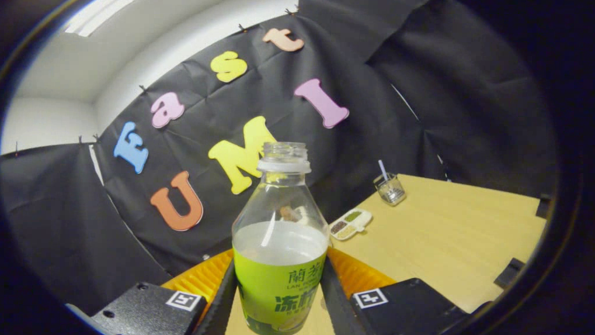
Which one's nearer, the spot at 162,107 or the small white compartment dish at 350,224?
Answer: the small white compartment dish at 350,224
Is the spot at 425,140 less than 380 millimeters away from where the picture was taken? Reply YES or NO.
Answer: NO
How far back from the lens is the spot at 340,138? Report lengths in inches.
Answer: 35.0 inches
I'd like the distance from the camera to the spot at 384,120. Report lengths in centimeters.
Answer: 90.5 centimeters
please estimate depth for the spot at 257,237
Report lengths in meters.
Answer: 0.097 meters
